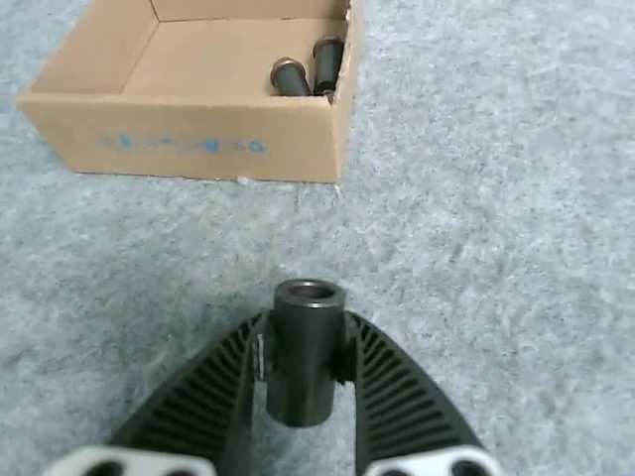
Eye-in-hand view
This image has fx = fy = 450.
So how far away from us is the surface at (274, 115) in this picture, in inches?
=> Roughly 7.6 inches.
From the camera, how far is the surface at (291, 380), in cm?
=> Roughly 12.3 centimetres.
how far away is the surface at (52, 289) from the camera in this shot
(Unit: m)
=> Looks like 0.209 metres.
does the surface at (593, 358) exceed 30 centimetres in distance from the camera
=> no
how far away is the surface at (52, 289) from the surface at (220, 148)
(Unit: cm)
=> ~10.2 centimetres
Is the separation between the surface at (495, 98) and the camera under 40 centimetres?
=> yes
